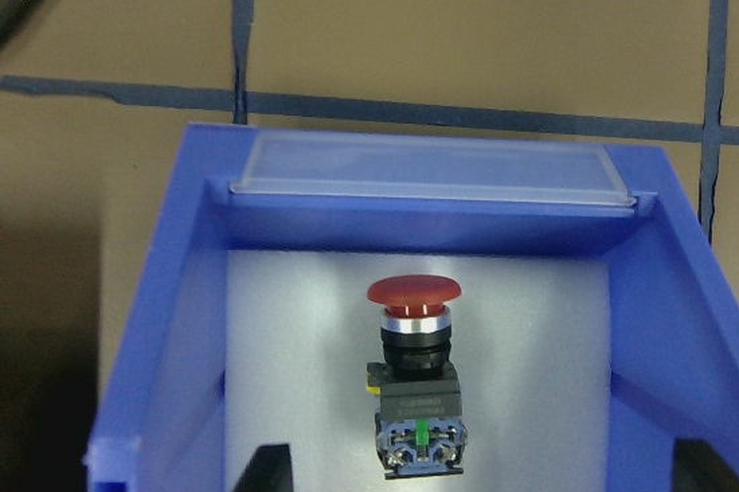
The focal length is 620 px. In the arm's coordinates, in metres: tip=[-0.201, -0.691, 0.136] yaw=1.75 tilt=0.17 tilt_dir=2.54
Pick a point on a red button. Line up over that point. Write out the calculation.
Red button: at (417, 295)
Spot straight below the gripper: (436, 380)
Offset right in the image ≈ -0.007 m
Offset up in the image ≈ 0.034 m
Image right, in the arm's axes = (cos(yaw), sin(yaw)) = (cos(1.75), sin(1.75)) = (-0.178, 0.984)
Image up, in the arm's axes = (-sin(yaw), cos(yaw)) = (-0.984, -0.178)
Move = offset right * image right + offset up * image up = -0.007 * (-0.178, 0.984) + 0.034 * (-0.984, -0.178) = (-0.032, -0.013) m
New position = tip + move = (-0.201, -0.691) + (-0.032, -0.013) = (-0.233, -0.704) m
Length of the move = sqrt((-0.032)^2 + (-0.013)^2) = 0.035 m
Lined up already (within 0.02 m)? 0.035 >= 0.02, so no
